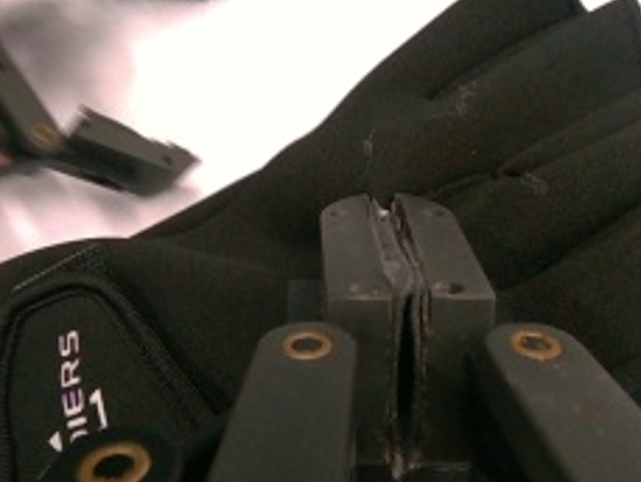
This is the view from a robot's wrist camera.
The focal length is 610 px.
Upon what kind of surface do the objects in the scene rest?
The objects rest on a bright white surface.

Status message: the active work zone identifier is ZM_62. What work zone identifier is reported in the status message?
The reported work zone identifier is ZM_62.

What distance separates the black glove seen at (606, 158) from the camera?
Approx. 0.152 m

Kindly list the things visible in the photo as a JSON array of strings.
["black glove", "gripper jaws in the foreground", "part of another dark gripper", "white surface"]

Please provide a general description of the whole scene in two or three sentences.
A black fabric glove with light lettering on its cuff lies on a bright white surface. The dark jaws of a gripper, with brass-coloured rings at their joints, are in the foreground over the glove. Part of another dark mechanical gripper appears, somewhat blurred, at the upper left.

